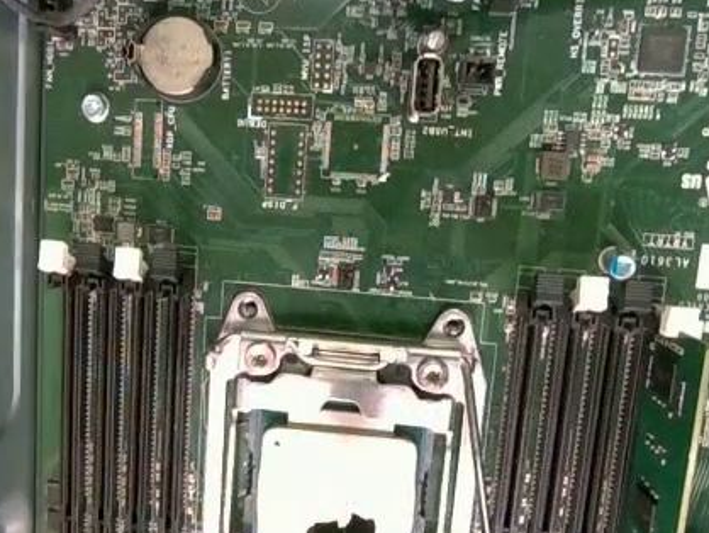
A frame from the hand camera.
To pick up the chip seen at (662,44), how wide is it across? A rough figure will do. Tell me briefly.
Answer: Just about 12 millimetres.
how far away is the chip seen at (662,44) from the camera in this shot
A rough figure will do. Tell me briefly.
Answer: The depth is 165 millimetres.
